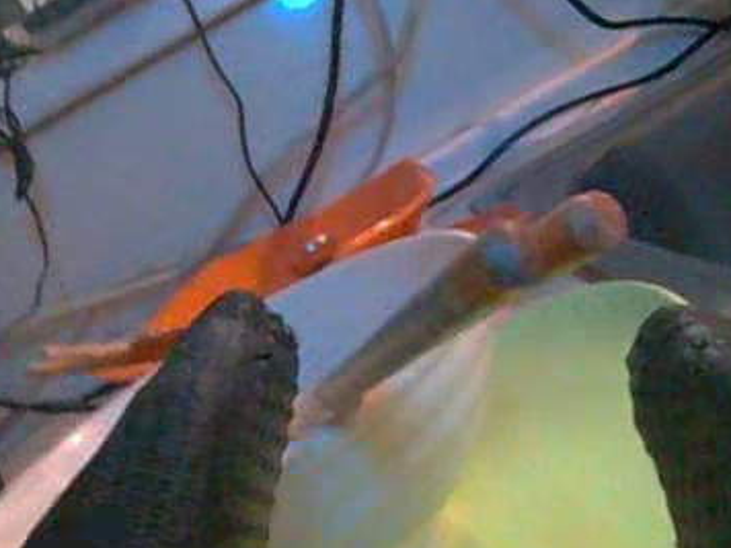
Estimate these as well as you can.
Input: At what distance from the camera does the white bowl @ (366, 462) appear? Use mm. Return JSON.
Output: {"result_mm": 182}
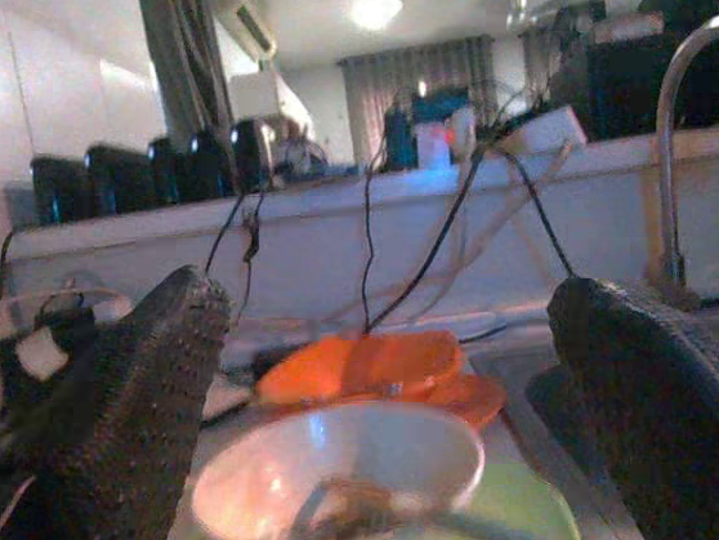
Input: At what distance from the camera does the orange dishes @ (373, 367) appear? Use mm. Return JSON.
Output: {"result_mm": 544}
